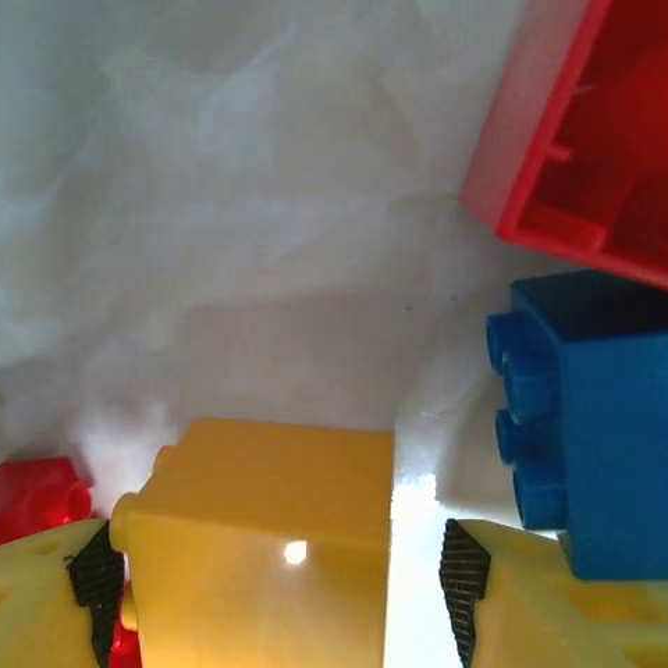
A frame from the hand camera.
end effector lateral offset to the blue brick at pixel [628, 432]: right by 3.8 cm
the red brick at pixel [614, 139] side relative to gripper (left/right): right
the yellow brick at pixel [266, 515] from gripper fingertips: 2.0 cm
